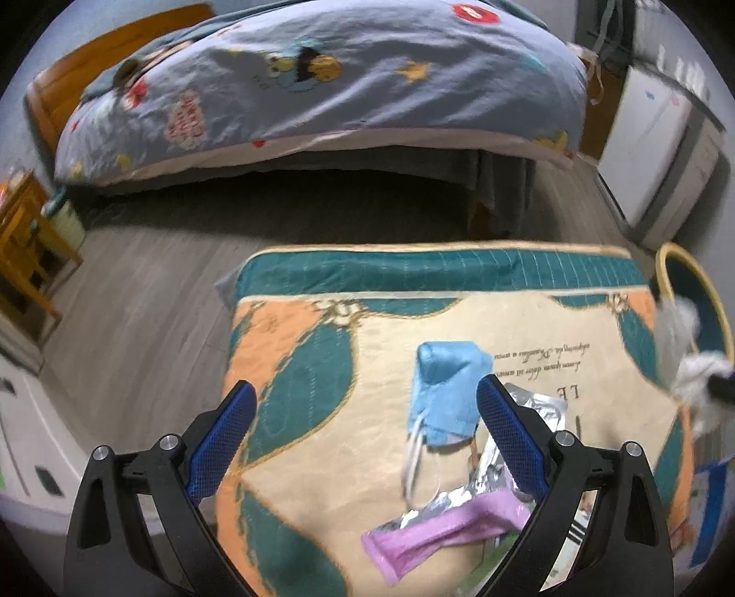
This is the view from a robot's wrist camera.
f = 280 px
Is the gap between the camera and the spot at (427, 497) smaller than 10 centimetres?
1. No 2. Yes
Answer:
1. No
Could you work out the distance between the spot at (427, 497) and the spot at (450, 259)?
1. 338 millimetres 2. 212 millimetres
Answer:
2. 212 millimetres
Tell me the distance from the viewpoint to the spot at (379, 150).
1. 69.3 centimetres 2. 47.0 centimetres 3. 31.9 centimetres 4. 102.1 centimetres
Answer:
2. 47.0 centimetres
